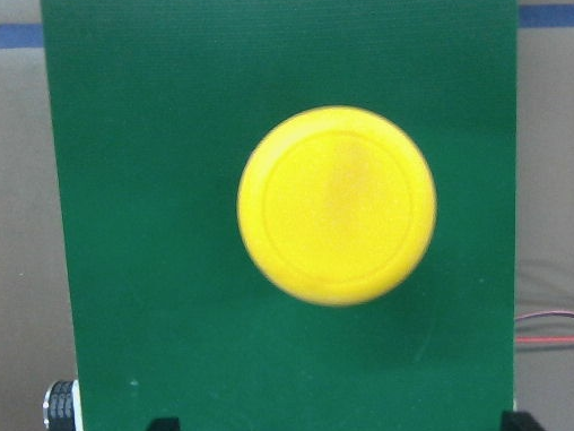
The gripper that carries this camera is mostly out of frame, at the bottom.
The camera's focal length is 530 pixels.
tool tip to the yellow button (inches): 3
